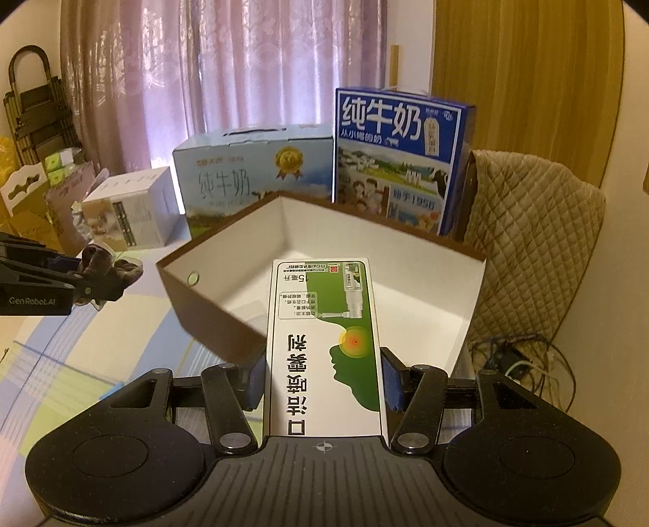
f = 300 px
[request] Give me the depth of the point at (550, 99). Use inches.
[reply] 16 inches from the camera.
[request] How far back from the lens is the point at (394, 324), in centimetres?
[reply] The camera is 42 centimetres from the point at (394, 324).
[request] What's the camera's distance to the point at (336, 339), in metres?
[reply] I'd say 0.13 metres.
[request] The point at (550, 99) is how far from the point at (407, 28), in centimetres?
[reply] It's about 40 centimetres.
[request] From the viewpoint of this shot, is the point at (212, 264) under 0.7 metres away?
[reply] yes
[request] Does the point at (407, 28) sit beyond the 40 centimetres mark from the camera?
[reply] yes
